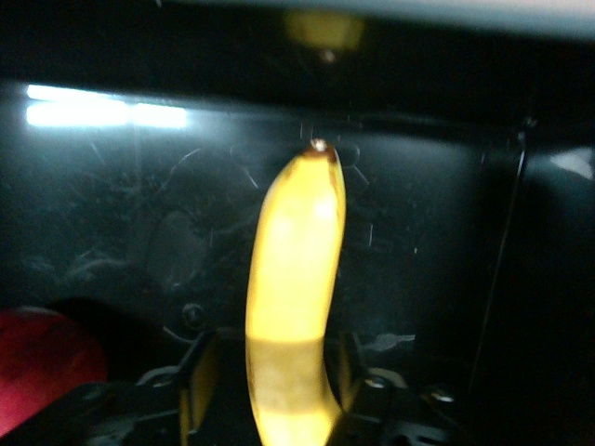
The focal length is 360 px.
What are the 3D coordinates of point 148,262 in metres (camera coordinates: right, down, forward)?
(-0.077, 0.018, 0.181)

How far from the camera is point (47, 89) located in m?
0.165

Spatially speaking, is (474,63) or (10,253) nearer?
(474,63)

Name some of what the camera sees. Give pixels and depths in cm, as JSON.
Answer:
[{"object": "banana", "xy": [293, 280], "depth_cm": 13.9}]

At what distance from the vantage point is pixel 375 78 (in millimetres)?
110

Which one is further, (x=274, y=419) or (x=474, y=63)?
(x=274, y=419)

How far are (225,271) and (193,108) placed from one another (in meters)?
0.080

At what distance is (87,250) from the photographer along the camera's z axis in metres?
0.181

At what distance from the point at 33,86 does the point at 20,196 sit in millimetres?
53

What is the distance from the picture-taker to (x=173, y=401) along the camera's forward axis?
10.4 cm

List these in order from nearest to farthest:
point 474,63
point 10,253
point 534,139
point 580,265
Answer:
point 474,63 → point 580,265 → point 534,139 → point 10,253

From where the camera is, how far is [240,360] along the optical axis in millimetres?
192

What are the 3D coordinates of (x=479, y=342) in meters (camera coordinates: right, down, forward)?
(0.093, 0.060, 0.186)

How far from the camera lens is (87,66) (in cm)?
13.1

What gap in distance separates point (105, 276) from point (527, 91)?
7.74 inches

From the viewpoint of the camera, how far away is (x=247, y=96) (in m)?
0.150

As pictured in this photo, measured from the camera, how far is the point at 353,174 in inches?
6.70

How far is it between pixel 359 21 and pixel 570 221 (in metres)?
0.123
